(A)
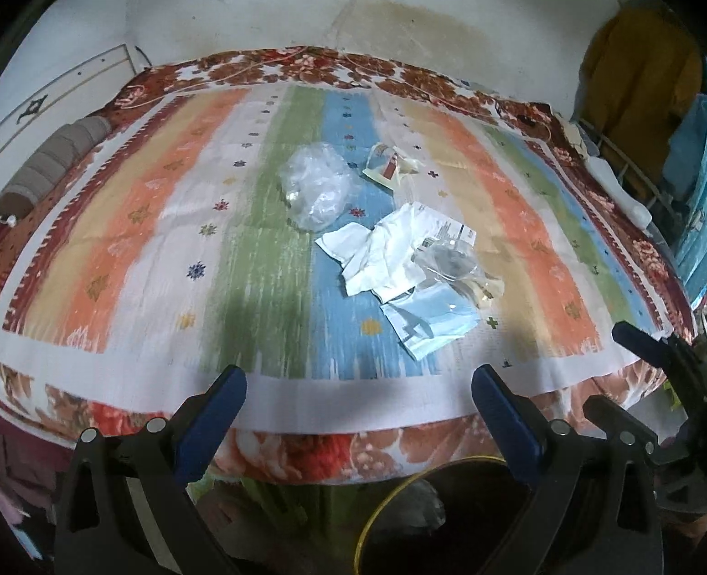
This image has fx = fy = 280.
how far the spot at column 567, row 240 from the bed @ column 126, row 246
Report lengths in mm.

About 758 mm apart.

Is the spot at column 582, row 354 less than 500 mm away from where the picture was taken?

Yes.

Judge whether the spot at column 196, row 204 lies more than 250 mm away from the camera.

Yes.

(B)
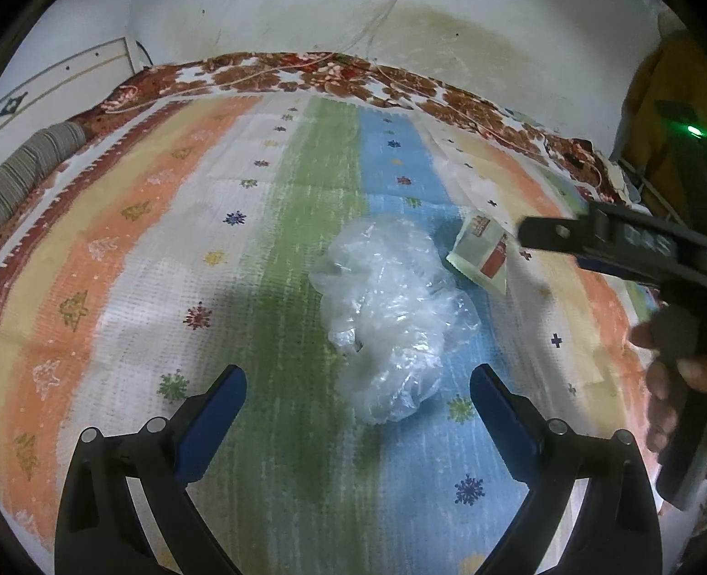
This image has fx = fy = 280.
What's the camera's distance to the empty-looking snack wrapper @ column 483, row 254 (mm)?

The empty-looking snack wrapper @ column 483, row 254 sits about 228 mm away.

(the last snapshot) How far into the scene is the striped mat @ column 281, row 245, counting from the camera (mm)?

239 mm from the camera.

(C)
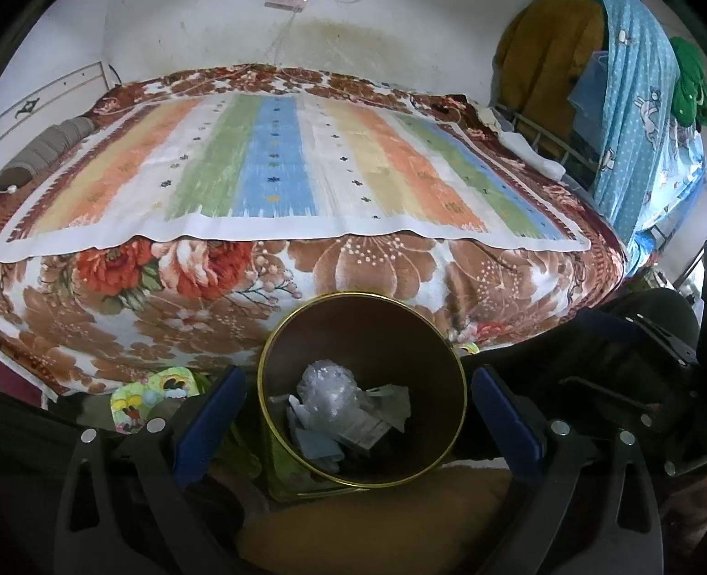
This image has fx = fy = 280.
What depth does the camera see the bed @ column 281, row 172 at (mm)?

About 444 mm.

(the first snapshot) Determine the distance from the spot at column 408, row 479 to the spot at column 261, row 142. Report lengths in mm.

Roughly 562 mm.

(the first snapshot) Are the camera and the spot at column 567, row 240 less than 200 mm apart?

No.

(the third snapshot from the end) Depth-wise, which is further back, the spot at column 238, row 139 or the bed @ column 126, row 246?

The spot at column 238, row 139 is further.

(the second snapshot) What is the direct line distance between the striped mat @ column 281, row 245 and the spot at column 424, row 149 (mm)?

About 341 mm apart.

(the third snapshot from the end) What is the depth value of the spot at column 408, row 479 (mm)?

I'd say 234 mm.

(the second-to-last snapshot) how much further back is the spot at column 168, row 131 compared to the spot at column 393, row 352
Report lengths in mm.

by 227 mm

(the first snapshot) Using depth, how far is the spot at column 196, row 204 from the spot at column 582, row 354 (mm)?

It's about 581 mm.

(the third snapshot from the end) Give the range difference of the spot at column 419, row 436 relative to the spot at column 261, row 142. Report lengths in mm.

Just about -234 mm.

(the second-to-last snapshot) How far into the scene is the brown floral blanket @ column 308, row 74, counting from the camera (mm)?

It's roughly 638 mm from the lens.

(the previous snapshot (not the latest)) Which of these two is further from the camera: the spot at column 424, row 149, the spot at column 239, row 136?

It would be the spot at column 424, row 149.

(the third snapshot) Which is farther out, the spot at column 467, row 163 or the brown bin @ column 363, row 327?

I'd go with the spot at column 467, row 163.

